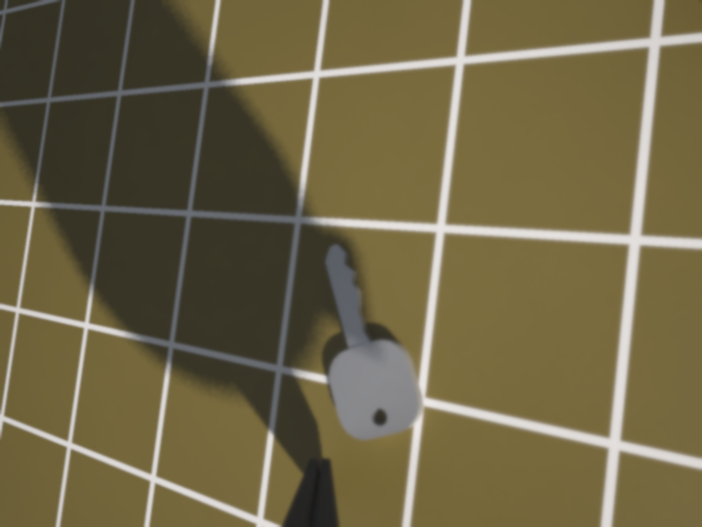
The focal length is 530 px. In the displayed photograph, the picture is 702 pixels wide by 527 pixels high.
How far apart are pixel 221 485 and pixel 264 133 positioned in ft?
0.33

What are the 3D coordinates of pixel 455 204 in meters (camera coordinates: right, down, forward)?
(0.024, -0.014, 0.123)

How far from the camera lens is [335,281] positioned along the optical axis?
0.435 feet

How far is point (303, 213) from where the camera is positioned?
0.14 m

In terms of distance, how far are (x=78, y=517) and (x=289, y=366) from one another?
0.10 metres

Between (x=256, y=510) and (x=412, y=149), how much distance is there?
0.336ft

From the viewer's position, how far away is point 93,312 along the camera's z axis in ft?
0.58

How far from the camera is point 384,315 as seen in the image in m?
0.13

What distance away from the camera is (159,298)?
0.17 metres

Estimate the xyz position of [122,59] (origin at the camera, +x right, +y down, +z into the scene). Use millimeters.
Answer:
(-80, -71, 184)

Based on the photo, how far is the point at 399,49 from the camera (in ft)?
0.44

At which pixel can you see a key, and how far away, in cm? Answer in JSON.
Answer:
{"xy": [369, 366], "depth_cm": 12.6}

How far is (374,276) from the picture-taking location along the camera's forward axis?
131 mm

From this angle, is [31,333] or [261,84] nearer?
[261,84]

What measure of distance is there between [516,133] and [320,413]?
3.24 inches

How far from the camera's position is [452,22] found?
0.418ft

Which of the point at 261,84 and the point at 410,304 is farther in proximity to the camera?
the point at 261,84
